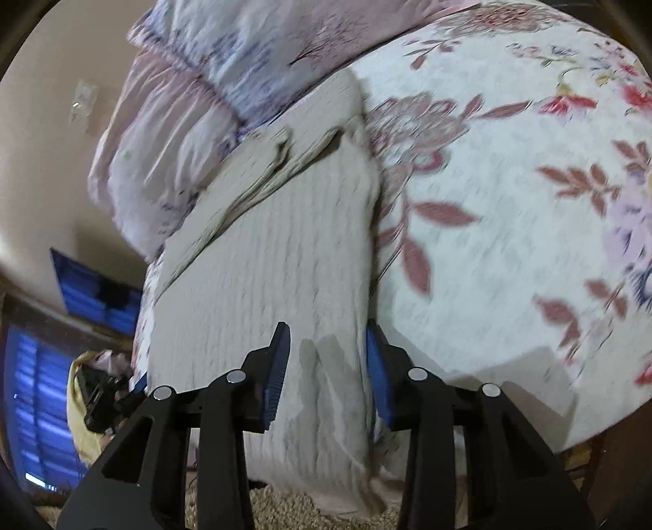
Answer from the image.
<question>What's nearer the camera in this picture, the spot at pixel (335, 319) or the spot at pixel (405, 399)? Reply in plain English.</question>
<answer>I'd say the spot at pixel (405, 399).</answer>
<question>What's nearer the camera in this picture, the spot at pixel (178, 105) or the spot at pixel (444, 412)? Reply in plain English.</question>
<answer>I'd say the spot at pixel (444, 412).</answer>
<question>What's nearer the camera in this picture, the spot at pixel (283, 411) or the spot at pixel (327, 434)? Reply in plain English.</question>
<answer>I'd say the spot at pixel (327, 434).</answer>
